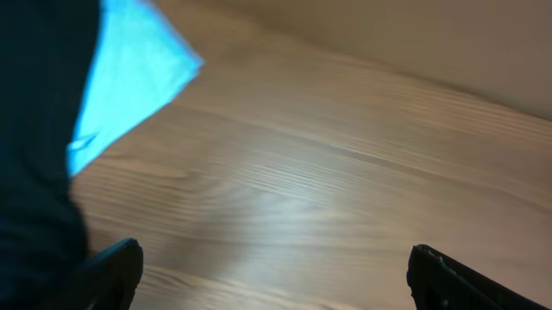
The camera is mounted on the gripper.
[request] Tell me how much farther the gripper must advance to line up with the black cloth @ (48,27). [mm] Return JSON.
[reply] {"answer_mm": 308}
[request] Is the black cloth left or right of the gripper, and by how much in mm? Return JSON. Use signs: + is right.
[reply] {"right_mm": -284}
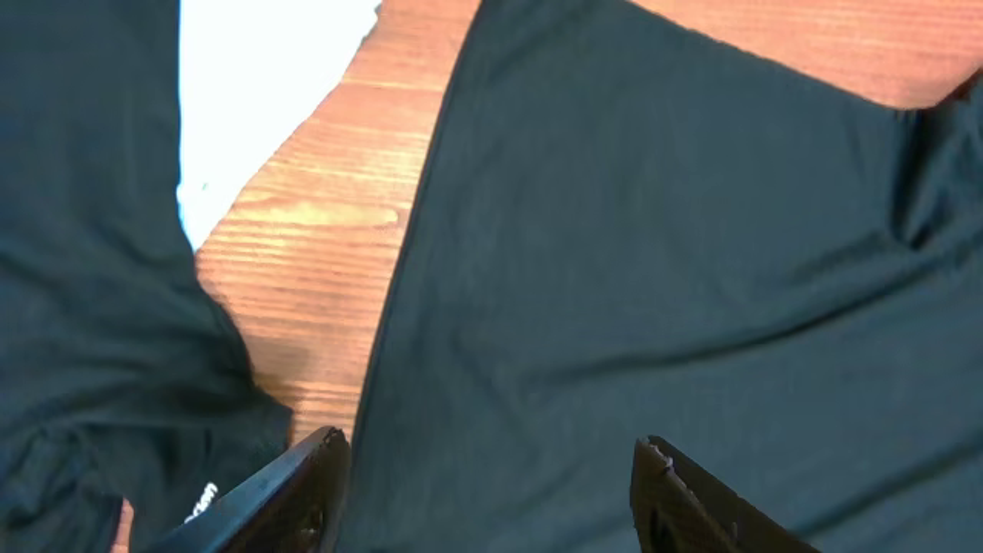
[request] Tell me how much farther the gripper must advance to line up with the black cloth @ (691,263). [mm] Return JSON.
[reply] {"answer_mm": 264}
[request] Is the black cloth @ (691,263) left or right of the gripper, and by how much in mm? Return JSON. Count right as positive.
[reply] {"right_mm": 146}
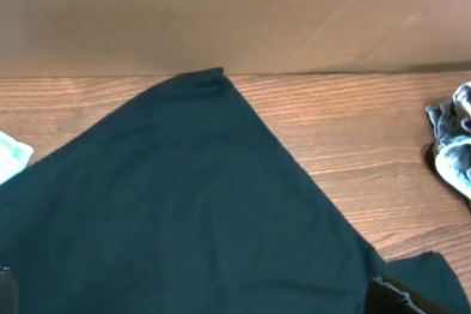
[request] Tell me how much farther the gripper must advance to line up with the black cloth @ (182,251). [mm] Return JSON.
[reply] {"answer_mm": 300}
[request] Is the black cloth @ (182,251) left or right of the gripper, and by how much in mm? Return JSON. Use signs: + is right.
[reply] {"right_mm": -13}
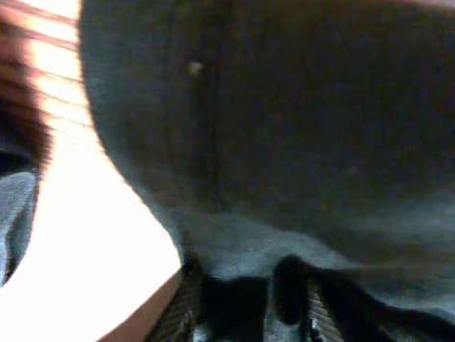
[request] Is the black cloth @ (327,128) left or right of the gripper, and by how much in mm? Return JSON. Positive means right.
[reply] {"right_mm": 17}
